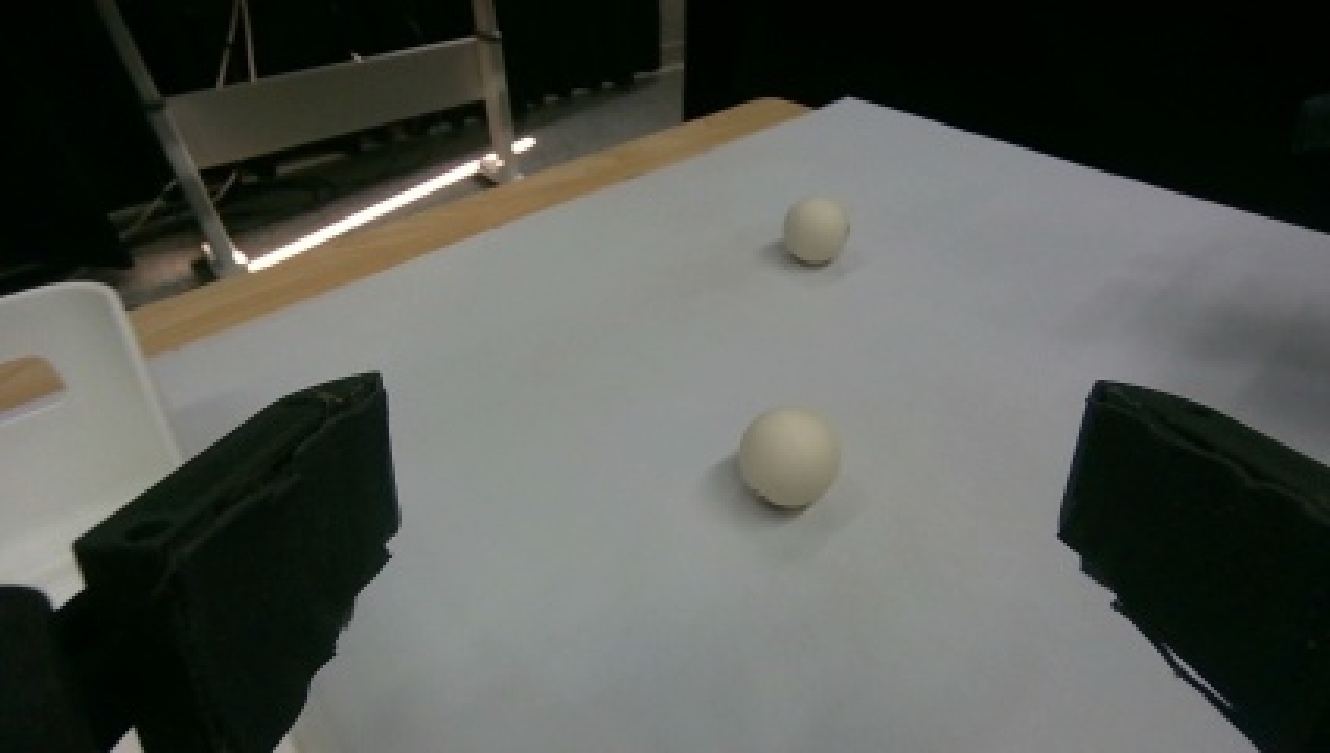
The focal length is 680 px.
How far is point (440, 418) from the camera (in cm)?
32.0
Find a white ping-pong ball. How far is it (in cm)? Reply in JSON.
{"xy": [788, 447], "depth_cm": 25.9}
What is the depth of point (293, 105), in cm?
153.6
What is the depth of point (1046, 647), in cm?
23.5
